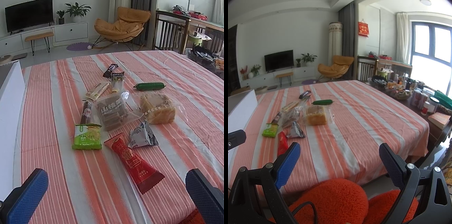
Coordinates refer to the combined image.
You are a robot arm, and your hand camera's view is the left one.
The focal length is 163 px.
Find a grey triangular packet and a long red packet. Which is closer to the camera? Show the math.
Grey triangular packet: pixel (142, 137), depth ≈ 30.6 cm
Long red packet: pixel (133, 162), depth ≈ 25.3 cm
Depths: 25.3 < 30.6
Closer: long red packet
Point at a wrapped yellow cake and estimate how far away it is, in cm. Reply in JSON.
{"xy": [156, 108], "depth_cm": 34.3}
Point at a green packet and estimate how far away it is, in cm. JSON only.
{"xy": [87, 136], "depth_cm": 31.6}
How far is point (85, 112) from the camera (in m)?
0.370
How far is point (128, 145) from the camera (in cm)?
31.9
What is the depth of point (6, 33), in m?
2.099
